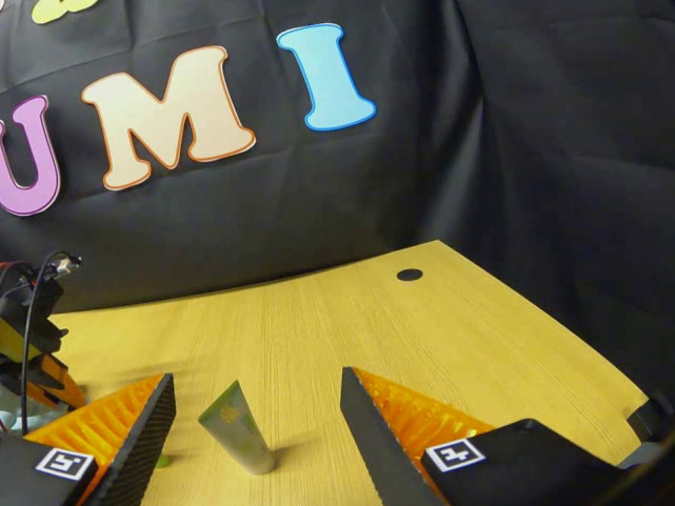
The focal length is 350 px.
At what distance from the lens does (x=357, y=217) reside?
0.800 m

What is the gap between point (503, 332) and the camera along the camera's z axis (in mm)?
478

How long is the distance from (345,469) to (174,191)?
683 millimetres

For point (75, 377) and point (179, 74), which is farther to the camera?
point (179, 74)

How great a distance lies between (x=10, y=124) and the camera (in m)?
0.472

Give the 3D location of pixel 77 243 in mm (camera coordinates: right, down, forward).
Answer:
(-619, -17, 638)

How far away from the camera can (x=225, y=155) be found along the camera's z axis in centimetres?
67.7

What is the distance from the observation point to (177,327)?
25.37 inches

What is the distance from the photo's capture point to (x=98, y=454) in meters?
0.065

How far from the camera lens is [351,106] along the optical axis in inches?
27.64

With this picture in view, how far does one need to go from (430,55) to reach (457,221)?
48.8 cm

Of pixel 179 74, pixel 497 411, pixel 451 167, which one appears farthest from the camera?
pixel 451 167

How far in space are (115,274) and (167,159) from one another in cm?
35.4

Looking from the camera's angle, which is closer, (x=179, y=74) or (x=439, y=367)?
(x=439, y=367)

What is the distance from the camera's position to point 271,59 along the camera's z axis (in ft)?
2.070

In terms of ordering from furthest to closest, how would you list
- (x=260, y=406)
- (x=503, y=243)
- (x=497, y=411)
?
(x=503, y=243), (x=260, y=406), (x=497, y=411)

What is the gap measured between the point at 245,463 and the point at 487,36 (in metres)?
1.039

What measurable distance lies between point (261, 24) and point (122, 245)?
0.692m

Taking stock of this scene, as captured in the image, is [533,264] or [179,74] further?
[533,264]

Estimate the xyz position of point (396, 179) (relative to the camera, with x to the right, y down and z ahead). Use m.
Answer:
(0.147, -0.195, 0.787)

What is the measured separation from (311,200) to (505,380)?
0.577 meters

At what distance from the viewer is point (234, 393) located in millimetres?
262

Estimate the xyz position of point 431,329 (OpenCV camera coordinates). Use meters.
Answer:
(0.162, 0.144, 0.539)
